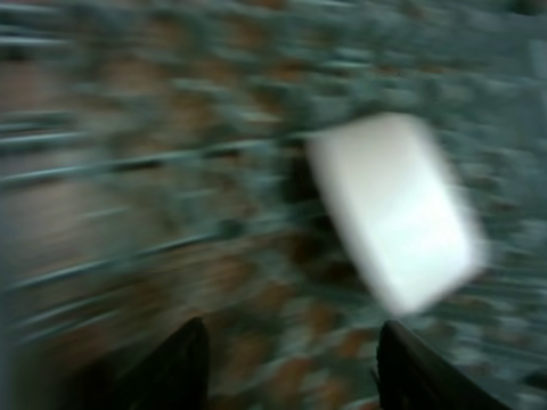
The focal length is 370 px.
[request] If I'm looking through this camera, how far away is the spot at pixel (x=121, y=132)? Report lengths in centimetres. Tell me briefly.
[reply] 21.4 centimetres or so.
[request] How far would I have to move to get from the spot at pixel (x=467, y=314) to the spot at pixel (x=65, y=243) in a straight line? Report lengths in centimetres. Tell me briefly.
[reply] The distance is about 30.6 centimetres.
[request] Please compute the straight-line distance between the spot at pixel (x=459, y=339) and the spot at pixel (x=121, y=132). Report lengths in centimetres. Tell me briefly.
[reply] About 30.1 centimetres, straight-line.
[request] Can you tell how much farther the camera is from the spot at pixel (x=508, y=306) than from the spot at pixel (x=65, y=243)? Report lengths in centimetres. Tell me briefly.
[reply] 13.6 centimetres.
